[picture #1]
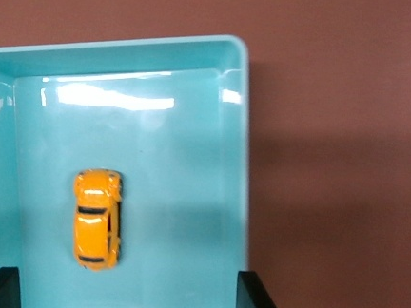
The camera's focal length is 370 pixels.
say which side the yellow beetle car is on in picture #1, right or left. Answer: left
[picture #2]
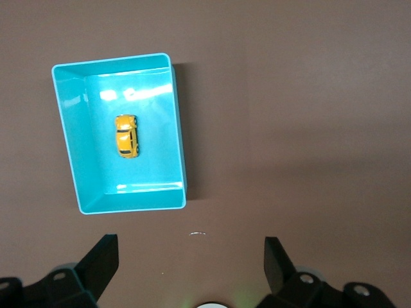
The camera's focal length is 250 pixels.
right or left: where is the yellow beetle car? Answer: left
